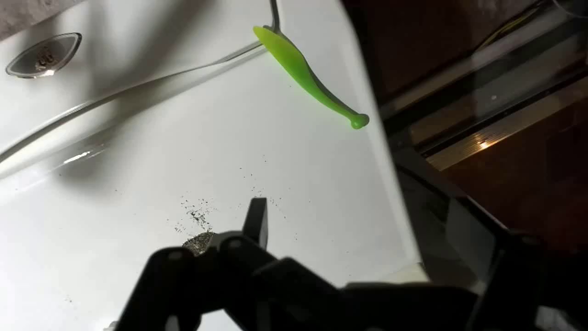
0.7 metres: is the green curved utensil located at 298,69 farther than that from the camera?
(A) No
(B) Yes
(A)
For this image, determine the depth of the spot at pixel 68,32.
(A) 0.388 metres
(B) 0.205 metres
(A)
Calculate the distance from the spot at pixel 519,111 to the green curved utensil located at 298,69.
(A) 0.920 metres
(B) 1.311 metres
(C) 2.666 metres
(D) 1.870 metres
(B)
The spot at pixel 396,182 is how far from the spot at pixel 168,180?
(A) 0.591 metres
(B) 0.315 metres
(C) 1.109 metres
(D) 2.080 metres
(B)
